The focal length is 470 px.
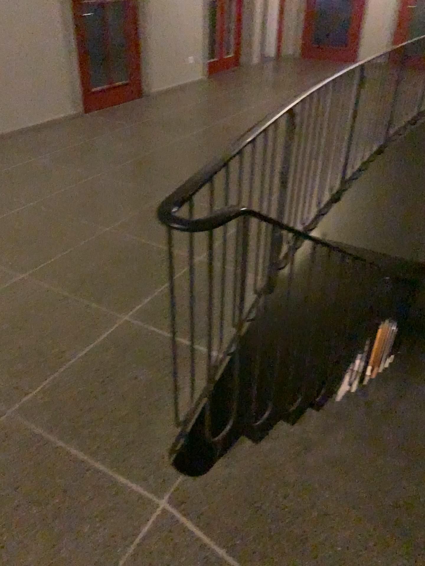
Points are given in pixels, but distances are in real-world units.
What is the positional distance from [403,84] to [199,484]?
4.10m

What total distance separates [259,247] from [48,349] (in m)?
1.05

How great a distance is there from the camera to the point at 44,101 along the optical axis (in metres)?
4.88

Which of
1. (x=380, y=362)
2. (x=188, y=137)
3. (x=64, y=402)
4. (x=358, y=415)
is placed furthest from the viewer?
(x=188, y=137)

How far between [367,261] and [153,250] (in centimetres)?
121

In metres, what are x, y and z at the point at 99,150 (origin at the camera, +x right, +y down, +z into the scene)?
(-1.03, -1.17, 4.34)

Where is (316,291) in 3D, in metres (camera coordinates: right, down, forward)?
(0.41, 0.06, 1.84)

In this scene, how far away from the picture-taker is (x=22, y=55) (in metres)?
4.49

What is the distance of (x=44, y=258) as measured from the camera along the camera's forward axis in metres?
2.67

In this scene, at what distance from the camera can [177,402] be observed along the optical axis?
1.81 m

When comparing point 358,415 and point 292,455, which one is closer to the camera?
point 292,455

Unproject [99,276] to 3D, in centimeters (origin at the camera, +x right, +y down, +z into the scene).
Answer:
(-60, 0, 253)

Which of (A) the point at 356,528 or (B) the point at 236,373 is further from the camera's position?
(B) the point at 236,373

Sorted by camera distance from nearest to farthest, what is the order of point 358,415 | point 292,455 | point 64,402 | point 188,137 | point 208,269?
point 292,455, point 64,402, point 208,269, point 358,415, point 188,137

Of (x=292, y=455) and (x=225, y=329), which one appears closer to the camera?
(x=292, y=455)

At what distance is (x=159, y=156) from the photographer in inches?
165

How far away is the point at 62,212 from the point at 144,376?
1.70m

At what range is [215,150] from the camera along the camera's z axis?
4355 mm

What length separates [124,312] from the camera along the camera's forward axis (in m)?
2.27

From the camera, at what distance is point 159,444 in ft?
5.34

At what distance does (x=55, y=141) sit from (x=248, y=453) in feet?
12.6

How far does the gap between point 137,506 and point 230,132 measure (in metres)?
4.06

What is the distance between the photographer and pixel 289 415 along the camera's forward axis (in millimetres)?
2004
